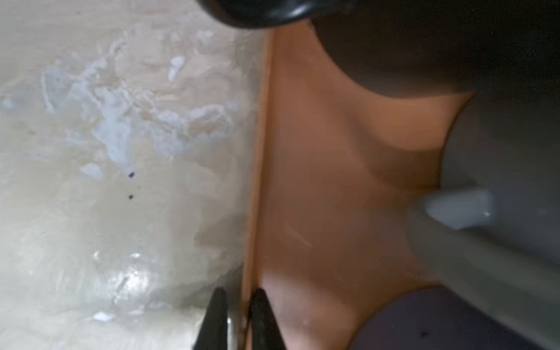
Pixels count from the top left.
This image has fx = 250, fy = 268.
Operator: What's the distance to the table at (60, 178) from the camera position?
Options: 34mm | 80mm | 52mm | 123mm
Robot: 80mm
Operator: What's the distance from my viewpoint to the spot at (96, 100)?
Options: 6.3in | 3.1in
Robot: 3.1in
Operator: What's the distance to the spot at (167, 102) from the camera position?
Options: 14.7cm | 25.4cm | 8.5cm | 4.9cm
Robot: 8.5cm
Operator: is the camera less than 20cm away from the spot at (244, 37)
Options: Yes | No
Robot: Yes
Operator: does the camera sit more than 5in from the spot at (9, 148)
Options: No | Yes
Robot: No
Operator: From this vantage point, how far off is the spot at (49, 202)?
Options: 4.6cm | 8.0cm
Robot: 8.0cm
